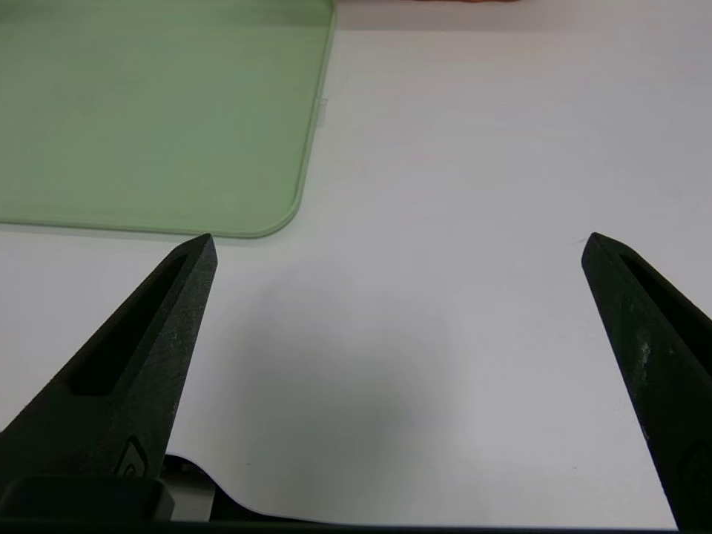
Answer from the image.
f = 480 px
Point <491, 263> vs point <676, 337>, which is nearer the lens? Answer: The closer one is point <676, 337>.
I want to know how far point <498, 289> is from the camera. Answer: 12.1 inches or so.
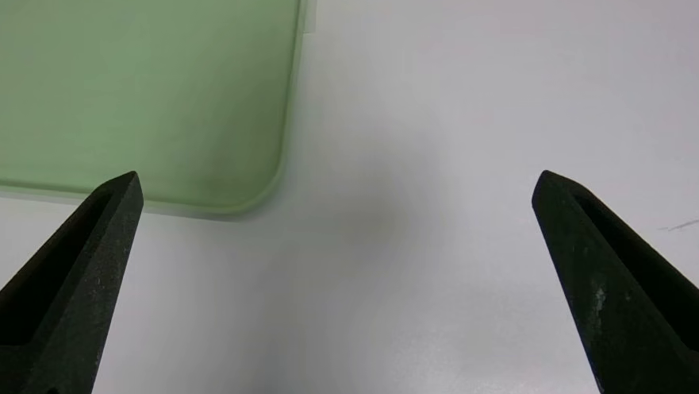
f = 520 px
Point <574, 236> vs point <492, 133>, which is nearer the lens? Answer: The closer one is point <574, 236>.
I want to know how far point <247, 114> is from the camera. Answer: 11.3 inches or so.
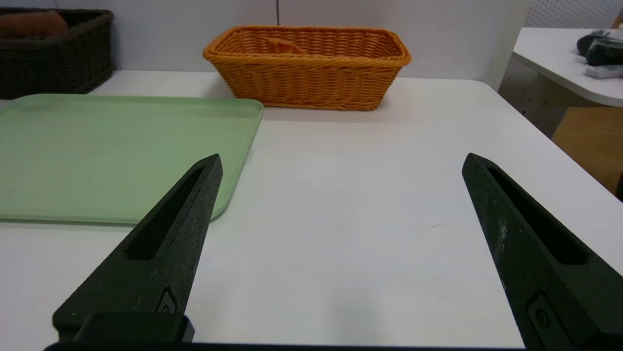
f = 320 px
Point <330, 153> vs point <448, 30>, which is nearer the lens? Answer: The closer one is point <330, 153>.
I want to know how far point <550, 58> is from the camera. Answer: 29.0 inches or so.
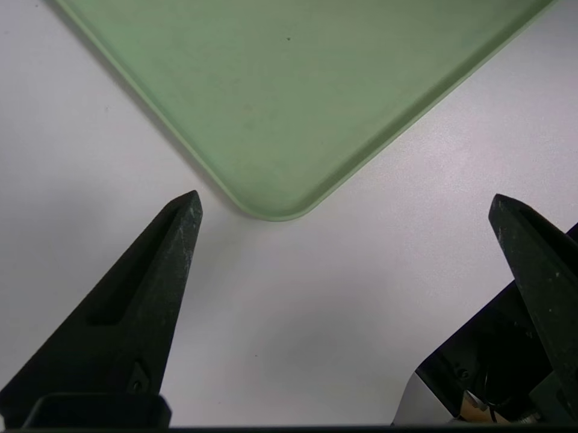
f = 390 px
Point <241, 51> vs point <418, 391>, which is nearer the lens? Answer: The closer one is point <241, 51>.
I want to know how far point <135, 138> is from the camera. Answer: 9.3 inches or so.
